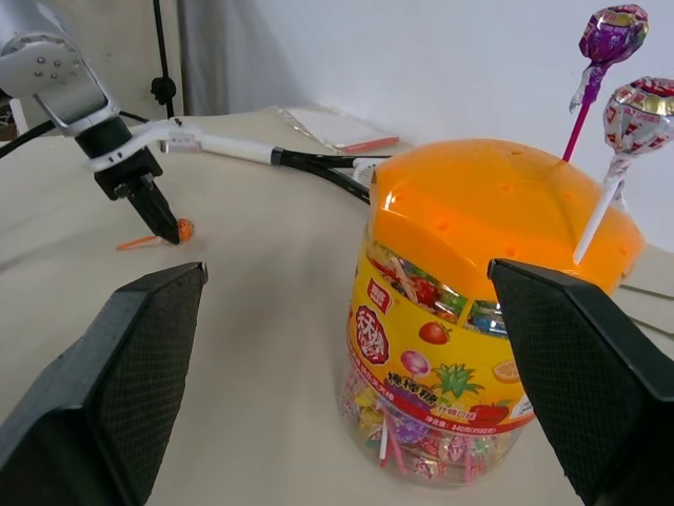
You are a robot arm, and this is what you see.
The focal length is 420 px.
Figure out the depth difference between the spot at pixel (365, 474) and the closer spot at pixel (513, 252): 11 cm.
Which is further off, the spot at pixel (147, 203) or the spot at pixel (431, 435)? The spot at pixel (147, 203).
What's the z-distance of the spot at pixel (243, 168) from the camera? 64 cm.
